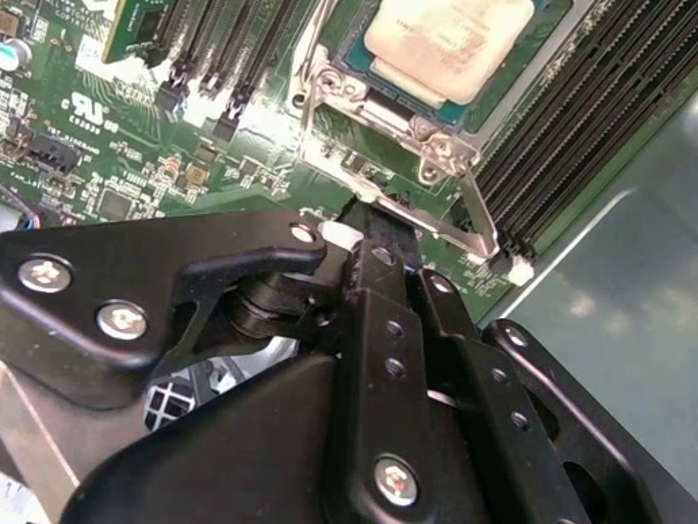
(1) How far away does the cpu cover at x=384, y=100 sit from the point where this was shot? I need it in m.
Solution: Looks like 0.183 m.
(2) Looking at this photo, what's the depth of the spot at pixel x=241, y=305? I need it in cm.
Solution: 10.8 cm.
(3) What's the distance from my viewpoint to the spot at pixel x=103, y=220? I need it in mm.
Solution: It's about 214 mm away.
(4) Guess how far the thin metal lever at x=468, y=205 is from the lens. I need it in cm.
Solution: I'd say 19.9 cm.
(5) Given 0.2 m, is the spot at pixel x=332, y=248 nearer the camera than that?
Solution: yes
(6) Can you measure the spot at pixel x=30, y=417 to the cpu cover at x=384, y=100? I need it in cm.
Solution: approx 14.9 cm
